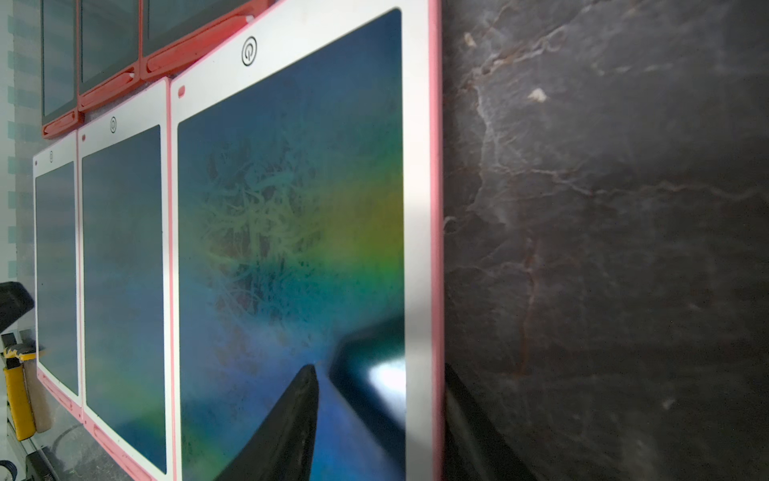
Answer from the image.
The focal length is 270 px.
From the fingertips, the distance to the tablet located at (x=308, y=223) comes to six centimetres.
